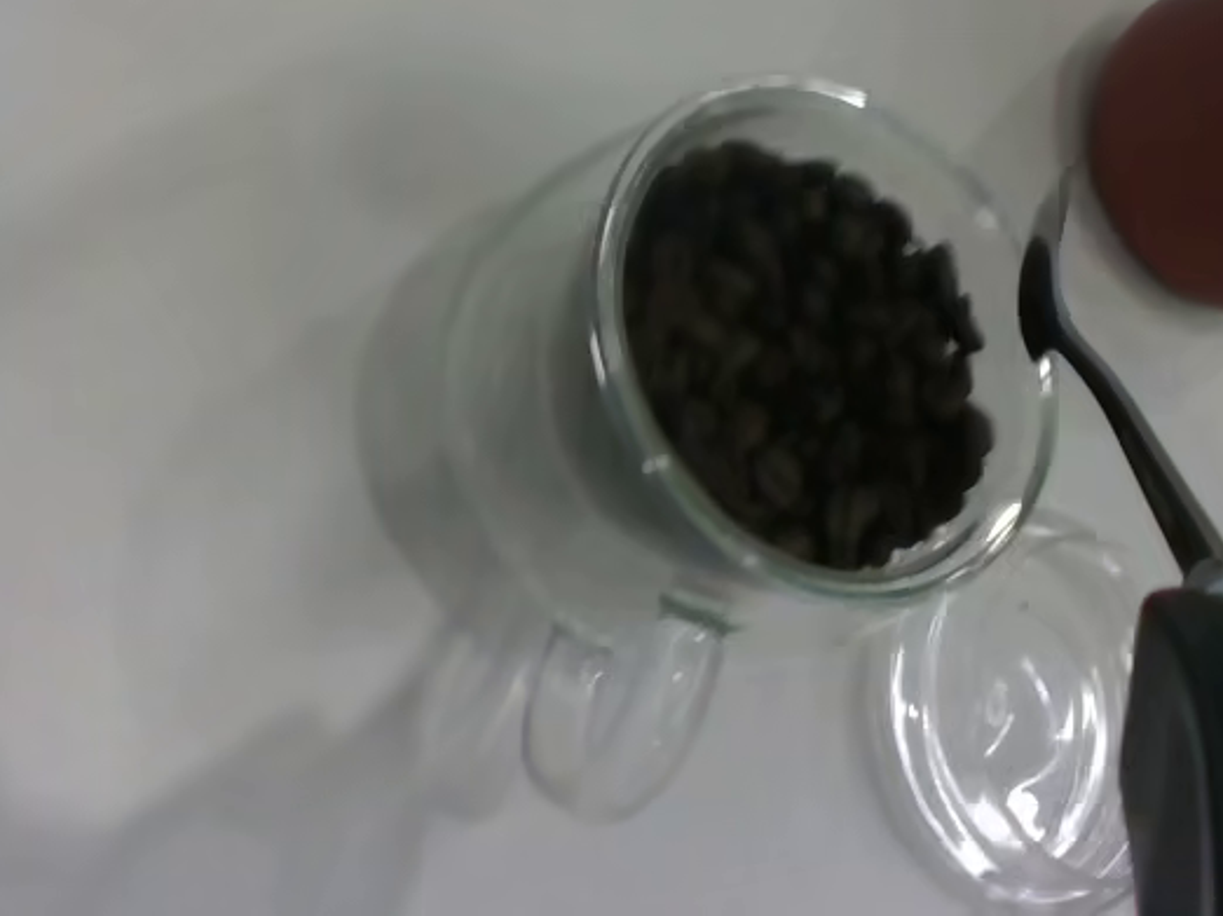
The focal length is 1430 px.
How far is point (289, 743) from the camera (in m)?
0.240
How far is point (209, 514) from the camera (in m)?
0.242
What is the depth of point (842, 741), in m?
0.297
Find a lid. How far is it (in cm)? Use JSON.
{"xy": [999, 680], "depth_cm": 32.2}
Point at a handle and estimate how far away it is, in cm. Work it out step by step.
Position in the image: (615, 715)
Edges: (580, 817), (642, 633)
Size in pixels = sqrt((642 - 580)^2 + (817 - 633)^2) = 194 px
True size ≈ 3.6 cm
Depth = focal length * true size / size in pixels = 1430 * 3.6 / 194 = 26.5 cm
